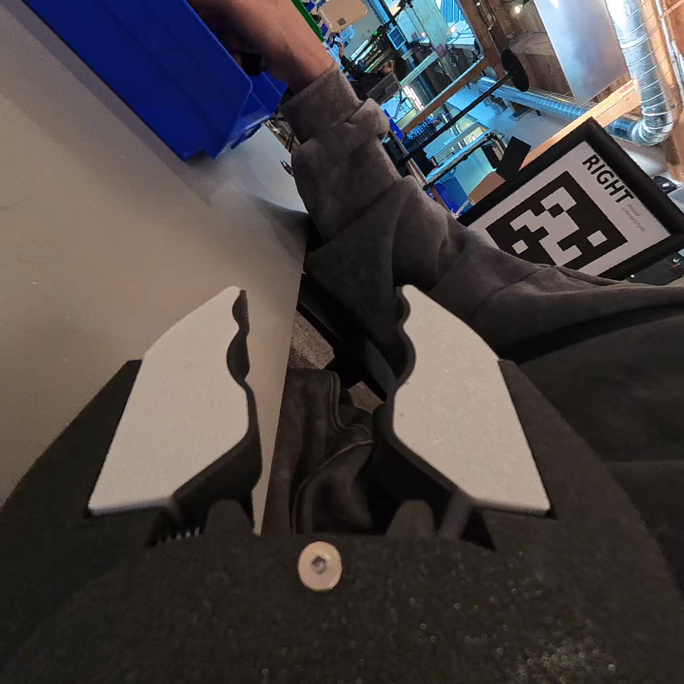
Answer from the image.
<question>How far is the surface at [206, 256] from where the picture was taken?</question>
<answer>About 0.287 m.</answer>
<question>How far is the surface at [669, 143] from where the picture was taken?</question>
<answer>About 3.725 m.</answer>
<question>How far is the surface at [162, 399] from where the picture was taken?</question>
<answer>About 0.079 m.</answer>
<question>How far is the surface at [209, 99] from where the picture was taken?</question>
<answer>About 0.287 m.</answer>
